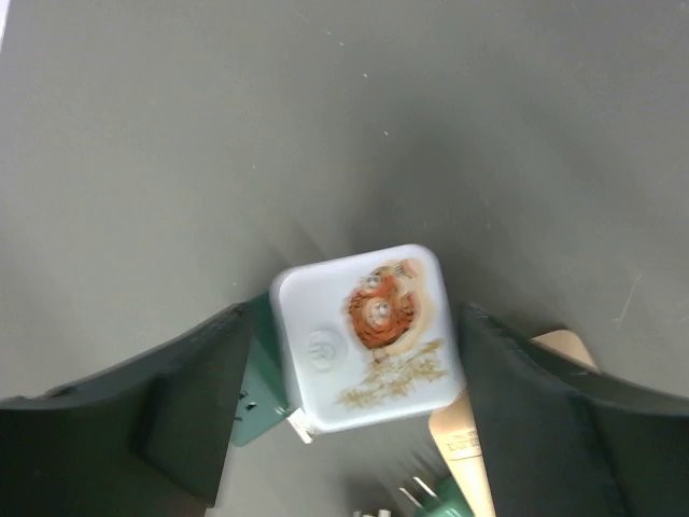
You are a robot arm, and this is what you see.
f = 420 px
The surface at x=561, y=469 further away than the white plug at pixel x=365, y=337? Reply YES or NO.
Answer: NO
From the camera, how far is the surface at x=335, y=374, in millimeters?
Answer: 138 millimeters
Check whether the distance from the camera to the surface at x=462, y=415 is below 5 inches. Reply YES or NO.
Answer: NO
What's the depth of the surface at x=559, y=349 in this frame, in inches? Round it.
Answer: 7 inches
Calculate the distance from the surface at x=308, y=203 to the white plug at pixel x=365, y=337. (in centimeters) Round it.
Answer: 11 centimeters
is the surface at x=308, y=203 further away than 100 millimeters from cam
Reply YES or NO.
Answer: YES
